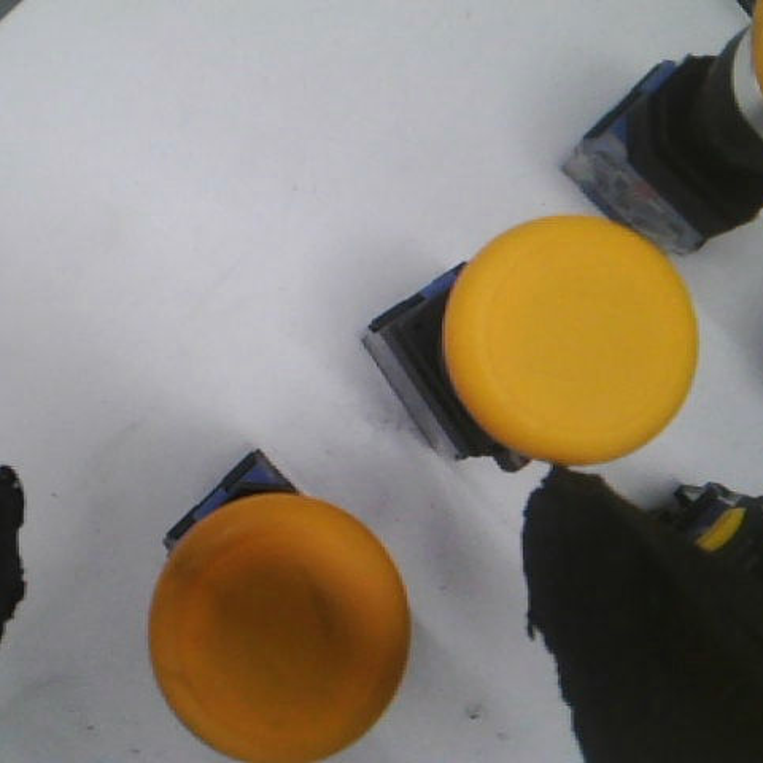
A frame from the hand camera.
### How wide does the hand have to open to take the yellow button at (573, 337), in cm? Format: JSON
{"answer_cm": 3.8}

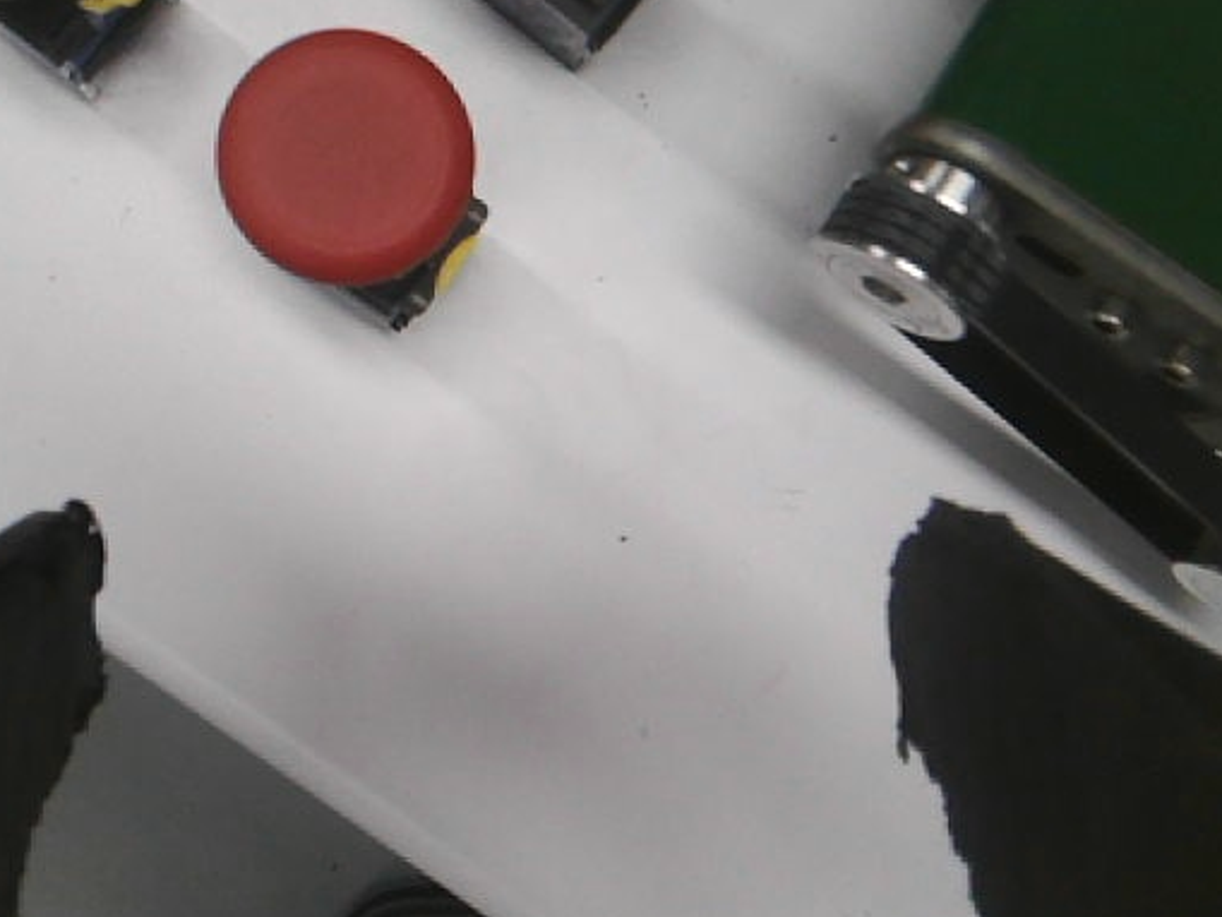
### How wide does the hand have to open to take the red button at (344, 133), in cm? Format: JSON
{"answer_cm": 3.7}

